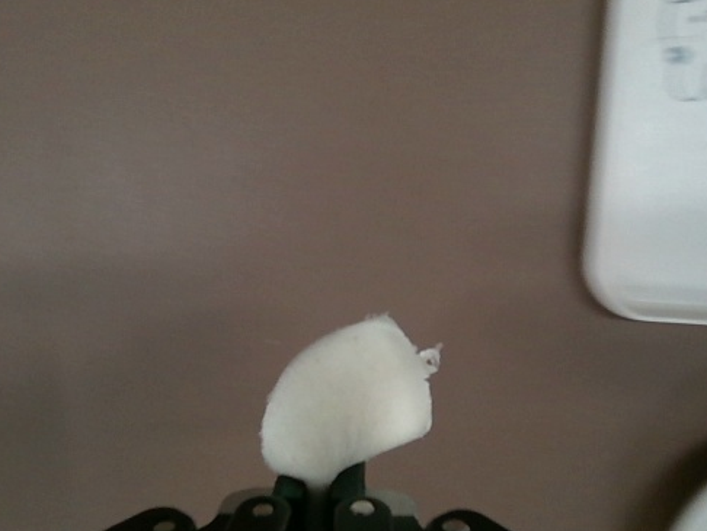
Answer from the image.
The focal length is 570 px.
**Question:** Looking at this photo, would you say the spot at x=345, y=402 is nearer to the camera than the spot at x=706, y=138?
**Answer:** Yes

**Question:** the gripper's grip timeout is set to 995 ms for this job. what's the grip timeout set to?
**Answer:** 995 ms

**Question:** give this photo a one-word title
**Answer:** fluffy

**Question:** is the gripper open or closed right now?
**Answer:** closed on something

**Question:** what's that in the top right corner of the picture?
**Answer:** it's a smooth white object with a rounded corner and some faint markings, only partly in view.

